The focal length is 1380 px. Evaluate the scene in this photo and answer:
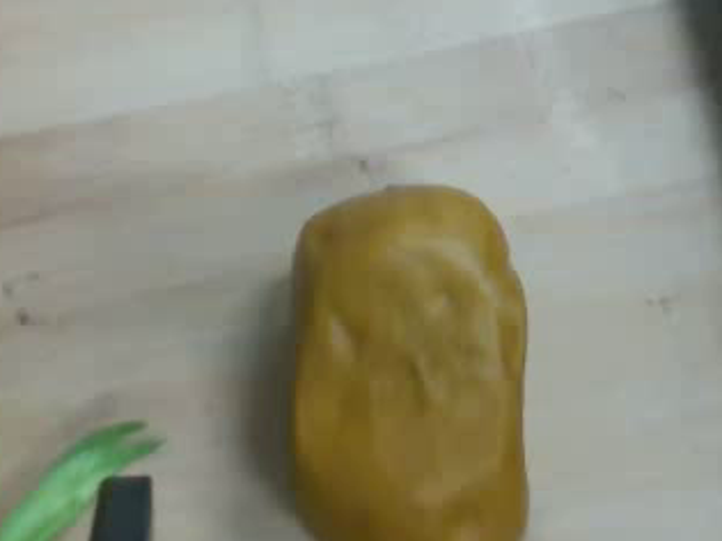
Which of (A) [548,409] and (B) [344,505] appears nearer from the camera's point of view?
(B) [344,505]

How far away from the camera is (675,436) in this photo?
0.349 meters

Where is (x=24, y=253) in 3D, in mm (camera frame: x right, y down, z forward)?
(-85, -4, 345)

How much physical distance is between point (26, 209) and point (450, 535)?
0.136 meters

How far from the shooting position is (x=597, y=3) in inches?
14.76

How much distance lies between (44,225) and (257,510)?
0.090 meters

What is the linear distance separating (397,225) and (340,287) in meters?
0.019

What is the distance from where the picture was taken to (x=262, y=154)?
0.357 m

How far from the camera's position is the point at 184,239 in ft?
1.147

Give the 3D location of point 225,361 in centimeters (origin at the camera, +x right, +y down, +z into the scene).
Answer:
(-3.4, 2.3, 34.3)

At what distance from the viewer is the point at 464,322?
303mm

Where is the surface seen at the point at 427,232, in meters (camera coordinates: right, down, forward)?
(0.015, -0.008, 0.309)

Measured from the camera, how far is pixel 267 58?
0.363 meters

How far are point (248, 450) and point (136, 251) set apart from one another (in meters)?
0.058

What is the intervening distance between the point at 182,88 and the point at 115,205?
0.036m

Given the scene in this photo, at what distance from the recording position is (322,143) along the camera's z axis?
359mm

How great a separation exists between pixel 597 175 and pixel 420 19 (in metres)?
0.061

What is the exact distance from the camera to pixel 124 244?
0.348 m

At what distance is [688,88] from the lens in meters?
0.371

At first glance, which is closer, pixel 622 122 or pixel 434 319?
pixel 434 319

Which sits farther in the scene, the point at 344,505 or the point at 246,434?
the point at 246,434
